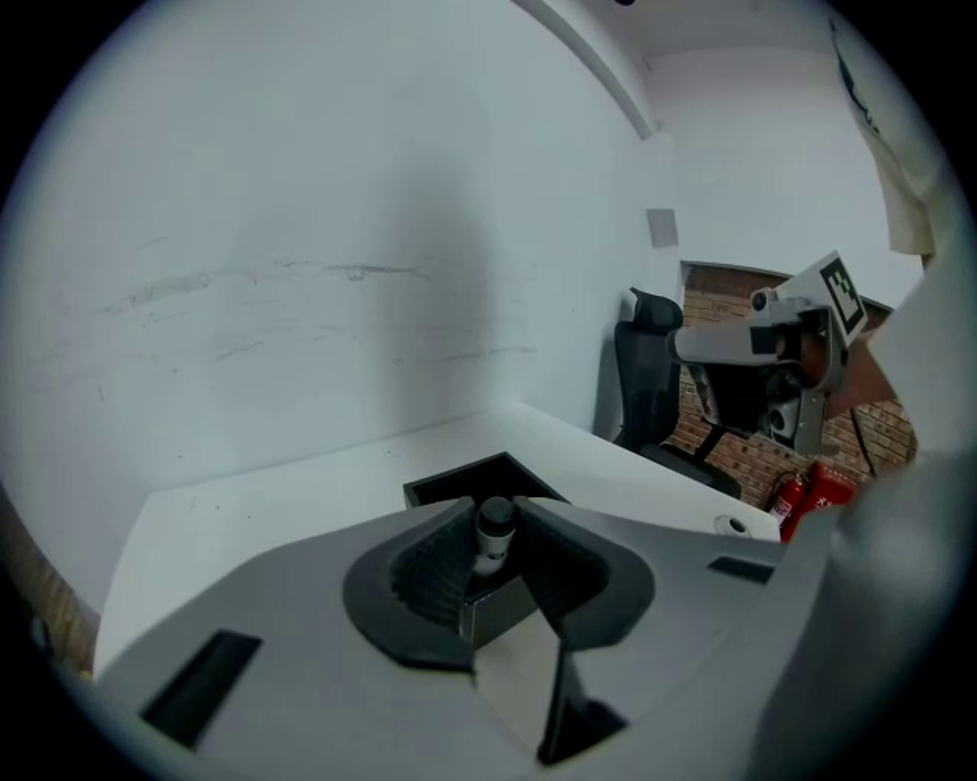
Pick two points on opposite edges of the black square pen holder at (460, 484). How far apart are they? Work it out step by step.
Real size ≈ 8.9 cm
Edge pixels: (407, 482), (534, 475)
Size in pixels = √((534 − 407)² + (482 − 475)²) = 127 px
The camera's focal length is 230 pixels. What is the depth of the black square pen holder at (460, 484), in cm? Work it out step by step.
Distance from the camera = focal length × real size ÷ size in pixels = 230 × 8.9 ÷ 127 = 16.1 cm
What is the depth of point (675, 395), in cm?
92.0
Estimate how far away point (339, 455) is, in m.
0.33
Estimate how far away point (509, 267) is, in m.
0.45
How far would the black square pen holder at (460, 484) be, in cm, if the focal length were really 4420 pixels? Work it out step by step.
Distance from the camera = focal length × real size ÷ size in pixels = 4420 × 8.9 ÷ 127 = 309.7 cm
